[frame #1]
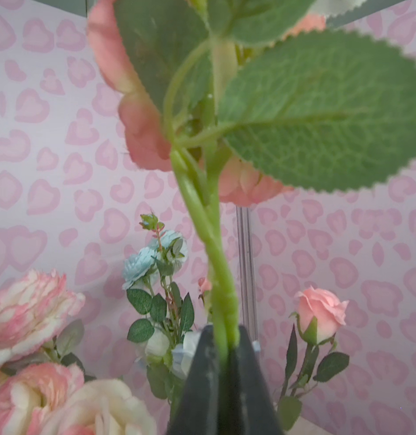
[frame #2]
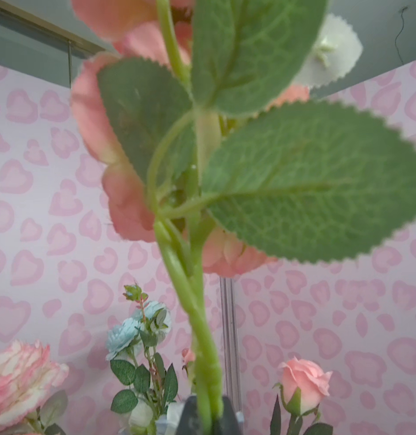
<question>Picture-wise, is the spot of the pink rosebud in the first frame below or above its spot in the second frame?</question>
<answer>above</answer>
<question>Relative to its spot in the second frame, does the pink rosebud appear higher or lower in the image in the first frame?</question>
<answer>higher</answer>
